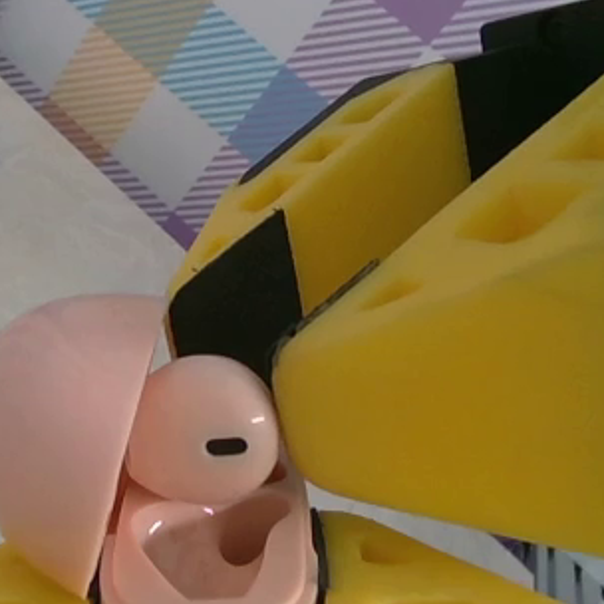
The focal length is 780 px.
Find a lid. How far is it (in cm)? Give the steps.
Pixel: (54, 386)
Endpoints: (15, 545), (81, 297)
Span in the image = sqrt((81 - 15)**2 + (545 - 297)**2) = 257 px
Actual span ~ 2.5 cm
Depth = focal length * actual span / span in the image = 780 * 2.5 / 257 = 7.6 cm
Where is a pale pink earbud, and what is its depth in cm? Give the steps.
Pixel: (205, 426)
Endpoints: (193, 503), (219, 358)
Span in the image = sqrt((219 - 193)**2 + (503 - 358)**2) = 147 px
Actual span ~ 1.4 cm
Depth = focal length * actual span / span in the image = 780 * 1.4 / 147 = 7.4 cm
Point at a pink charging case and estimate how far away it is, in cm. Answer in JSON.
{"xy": [191, 539], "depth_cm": 7.5}
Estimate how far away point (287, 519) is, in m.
0.076
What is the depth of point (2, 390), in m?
0.071
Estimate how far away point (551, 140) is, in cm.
8.2
